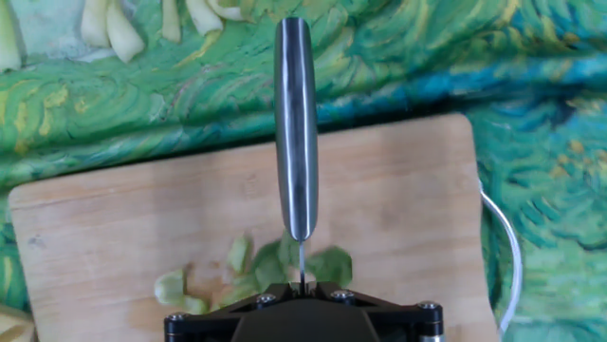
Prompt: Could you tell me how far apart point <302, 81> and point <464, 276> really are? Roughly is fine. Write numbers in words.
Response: Twenty-three centimetres

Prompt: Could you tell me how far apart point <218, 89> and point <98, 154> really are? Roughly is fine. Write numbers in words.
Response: Ten centimetres

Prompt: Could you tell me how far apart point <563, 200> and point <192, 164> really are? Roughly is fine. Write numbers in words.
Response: Twenty-eight centimetres

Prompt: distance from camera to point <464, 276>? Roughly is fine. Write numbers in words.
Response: Thirty-two centimetres

